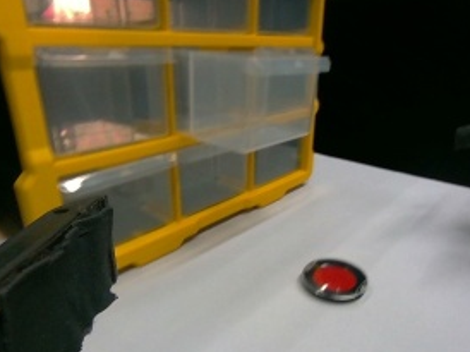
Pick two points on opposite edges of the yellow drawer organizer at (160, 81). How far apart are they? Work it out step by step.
Real size: about 27.1 cm
Edge pixels: (14, 129), (313, 129)
Size in the image = 313 - 14 = 299 px
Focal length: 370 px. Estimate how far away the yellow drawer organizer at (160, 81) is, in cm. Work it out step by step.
Depth = focal length * real size / size in the image = 370 * 27.1 / 299 = 33.5 cm
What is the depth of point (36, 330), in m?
0.062
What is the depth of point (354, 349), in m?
0.281
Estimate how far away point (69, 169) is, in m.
0.290
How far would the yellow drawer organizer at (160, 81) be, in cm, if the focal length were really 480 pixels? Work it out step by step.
Depth = focal length * real size / size in the image = 480 * 27.1 / 299 = 43.5 cm
